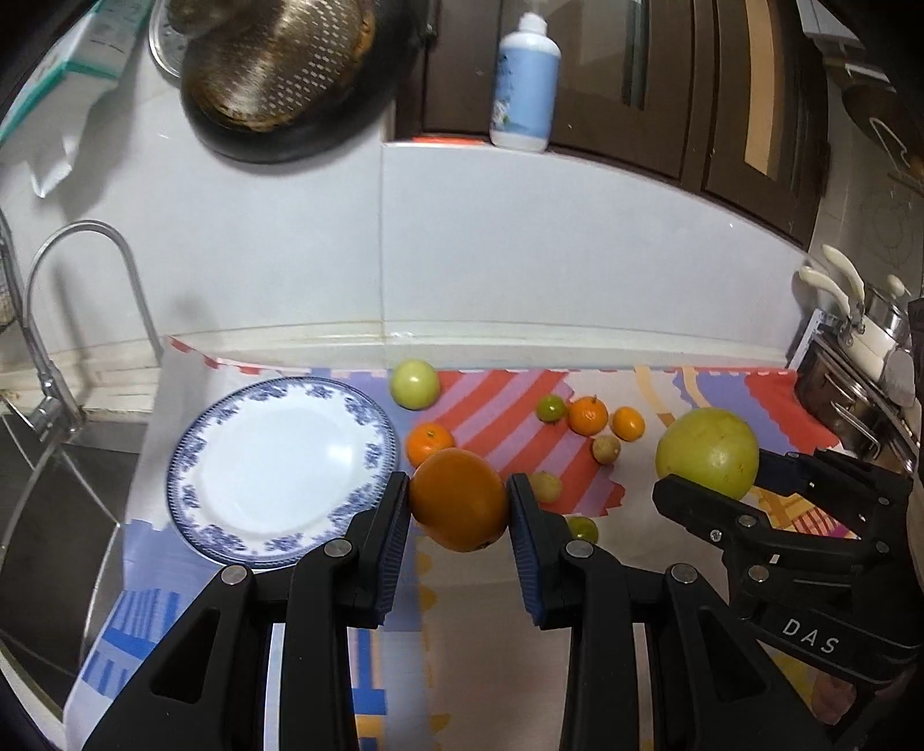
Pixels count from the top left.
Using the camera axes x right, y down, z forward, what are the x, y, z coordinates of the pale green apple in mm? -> (-40, -9, 331)
